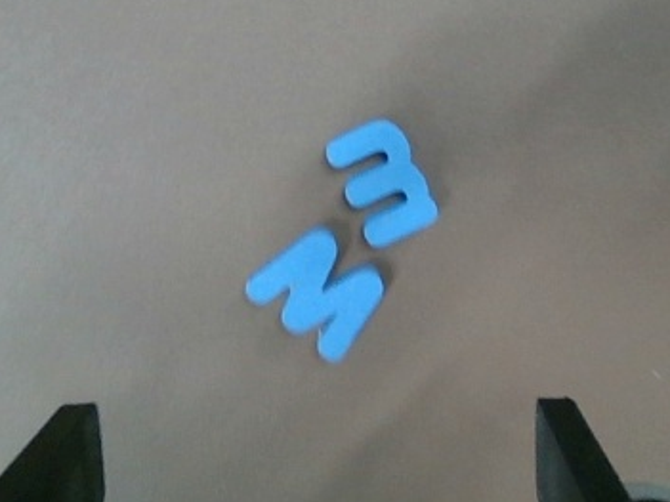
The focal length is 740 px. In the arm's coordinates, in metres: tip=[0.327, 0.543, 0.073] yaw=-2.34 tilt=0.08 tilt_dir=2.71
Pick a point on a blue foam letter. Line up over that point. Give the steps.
Blue foam letter: pixel (336, 306)
Spot straight below the gripper: (326, 292)
Offset right in the image ≈ 0.003 m
Offset up in the image ≈ -0.005 m
Image right, in the arm's axes = (cos(yaw), sin(yaw)) = (cos(-2.34), sin(-2.34)) = (-0.696, -0.718)
Image up, in the arm's axes = (-sin(yaw), cos(yaw)) = (0.718, -0.696)
Move = offset right · image right + offset up · image up = 0.003 · (-0.696, -0.718) + (-0.005) · (0.718, -0.696) = (-0.006, 0.001) m
New position = tip + move = (0.327, 0.543) + (-0.006, 0.001) = (0.321, 0.544) m
Length of the move = √((-0.006)² + 0.001²) = 0.006 m
Lined up before the move (within 0.02 m)? 0.006 < 0.02, so yes
